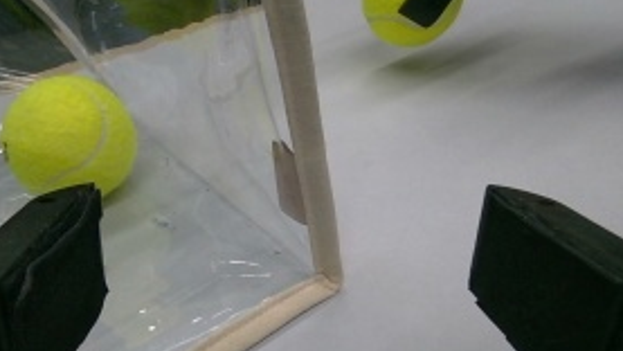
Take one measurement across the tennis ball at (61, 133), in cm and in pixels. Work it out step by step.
Actual span: about 6.3 cm
Edge pixels: (1, 132), (135, 136)
Span in pixels = sqrt((135 - 1)^2 + (136 - 132)^2) = 134 px
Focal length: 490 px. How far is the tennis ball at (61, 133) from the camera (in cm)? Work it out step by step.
Depth = focal length * actual span / span in pixels = 490 * 6.3 / 134 = 23.0 cm
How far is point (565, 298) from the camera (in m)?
0.077
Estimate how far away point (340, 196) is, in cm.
24.7
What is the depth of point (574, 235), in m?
0.080
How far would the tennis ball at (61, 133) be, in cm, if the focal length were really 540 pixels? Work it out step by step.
Depth = focal length * actual span / span in pixels = 540 * 6.3 / 134 = 25.4 cm
